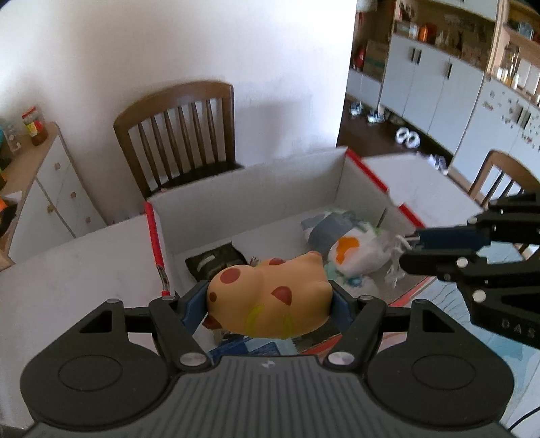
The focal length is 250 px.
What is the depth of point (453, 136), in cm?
157.3
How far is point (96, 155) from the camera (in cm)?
81.6
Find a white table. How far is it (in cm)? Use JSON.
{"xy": [68, 270], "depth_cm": 31.4}
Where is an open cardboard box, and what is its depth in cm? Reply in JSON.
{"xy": [250, 189], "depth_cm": 31.7}
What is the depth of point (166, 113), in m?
0.797
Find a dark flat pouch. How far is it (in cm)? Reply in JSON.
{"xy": [216, 261], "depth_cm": 30.0}
